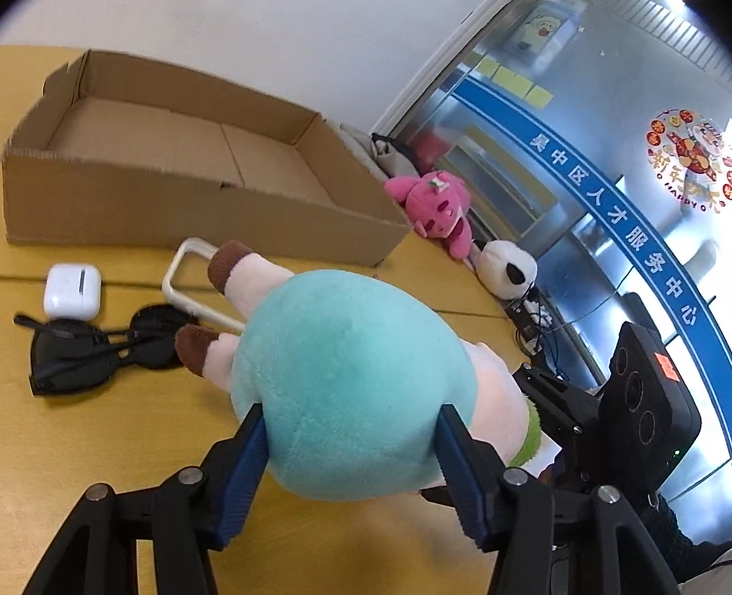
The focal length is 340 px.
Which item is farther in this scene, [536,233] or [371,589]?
[536,233]

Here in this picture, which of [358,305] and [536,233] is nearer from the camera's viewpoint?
[358,305]

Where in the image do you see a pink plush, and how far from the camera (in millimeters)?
(434, 208), 656 millimeters

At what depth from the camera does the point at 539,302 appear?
730 mm

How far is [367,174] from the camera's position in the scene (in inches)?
18.25

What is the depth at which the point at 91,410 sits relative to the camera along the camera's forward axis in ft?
0.435

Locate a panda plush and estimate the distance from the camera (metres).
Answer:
(506, 274), 0.692 metres

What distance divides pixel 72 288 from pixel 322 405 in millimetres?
182

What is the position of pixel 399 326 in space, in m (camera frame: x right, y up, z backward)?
(0.011, -0.009, -0.103)

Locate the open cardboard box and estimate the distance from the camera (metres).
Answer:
(187, 205), 0.222 metres

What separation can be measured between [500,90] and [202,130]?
95.8cm

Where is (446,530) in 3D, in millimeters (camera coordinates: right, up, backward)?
(72, -200, -232)

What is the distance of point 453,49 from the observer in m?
0.924

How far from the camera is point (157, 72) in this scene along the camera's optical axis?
12.58 inches

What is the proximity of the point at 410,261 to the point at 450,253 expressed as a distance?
22.8cm

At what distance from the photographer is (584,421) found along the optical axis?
18.7cm

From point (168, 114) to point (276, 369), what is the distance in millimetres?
482

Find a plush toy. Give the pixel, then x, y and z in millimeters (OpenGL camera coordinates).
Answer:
(351, 380), at (-4, -24, -94)

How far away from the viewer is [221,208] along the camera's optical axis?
0.797 feet

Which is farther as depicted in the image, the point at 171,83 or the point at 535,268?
the point at 535,268

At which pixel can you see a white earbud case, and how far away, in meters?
(72, 291), 0.147 meters

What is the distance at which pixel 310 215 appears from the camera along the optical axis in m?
0.305
